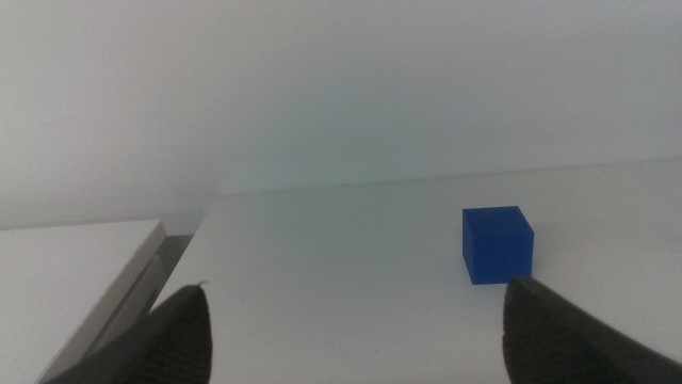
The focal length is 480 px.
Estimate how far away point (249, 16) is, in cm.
55.4
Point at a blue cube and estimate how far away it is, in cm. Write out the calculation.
Position in the image: (498, 244)
Endpoints: (498, 207), (498, 283)
Apparent size = 283 - 207 = 76 px
Physical size ≈ 6.7 cm
Depth = focal length * physical size / apparent size = 480 * 6.7 / 76 = 42.3 cm
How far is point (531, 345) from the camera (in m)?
0.104
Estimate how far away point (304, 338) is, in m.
0.384
